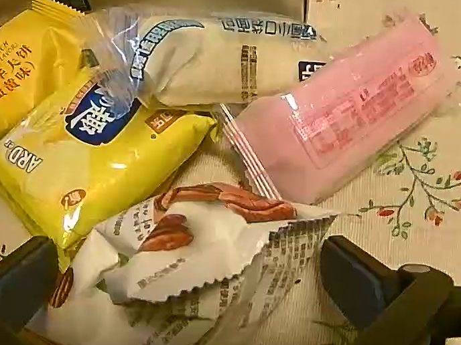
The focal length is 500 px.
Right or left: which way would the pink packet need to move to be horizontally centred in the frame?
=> left
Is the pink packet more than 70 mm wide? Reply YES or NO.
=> NO
